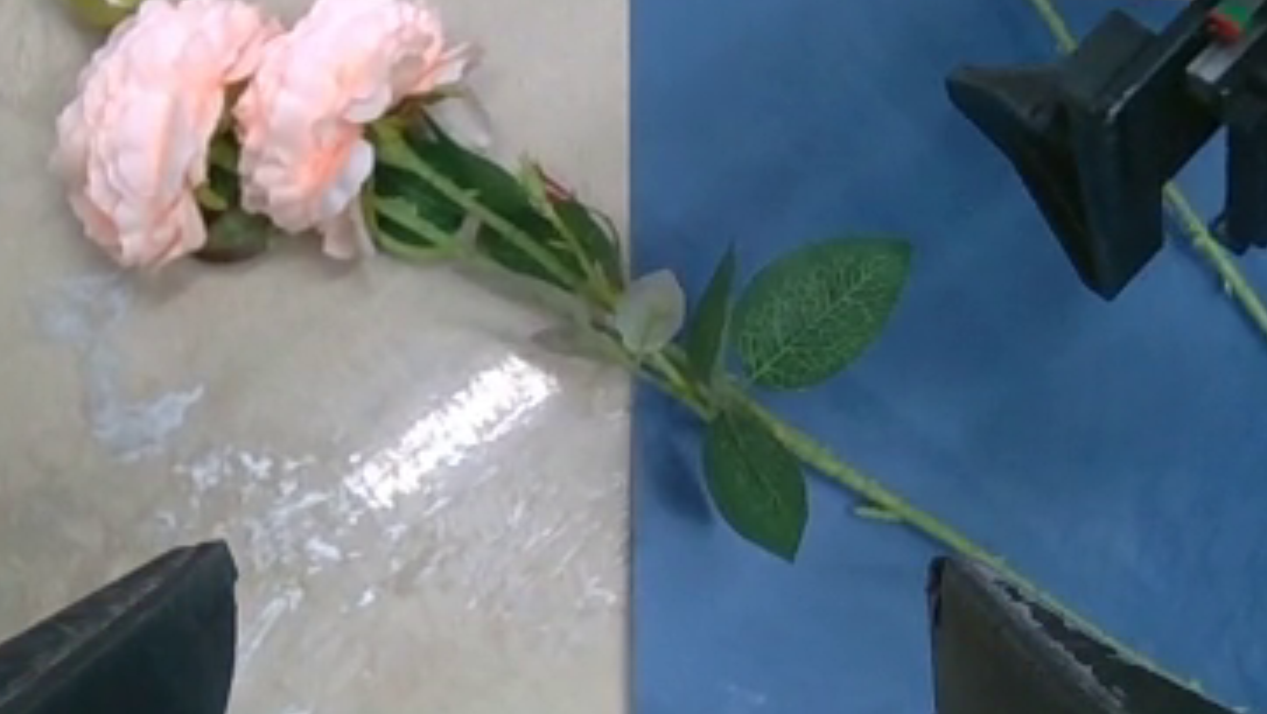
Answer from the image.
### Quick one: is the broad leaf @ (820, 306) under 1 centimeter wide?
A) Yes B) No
B) No

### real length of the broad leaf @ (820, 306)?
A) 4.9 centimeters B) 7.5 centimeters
A) 4.9 centimeters

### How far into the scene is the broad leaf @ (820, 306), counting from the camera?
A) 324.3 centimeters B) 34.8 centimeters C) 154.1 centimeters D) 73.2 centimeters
B) 34.8 centimeters

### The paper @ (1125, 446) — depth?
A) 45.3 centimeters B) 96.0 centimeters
A) 45.3 centimeters

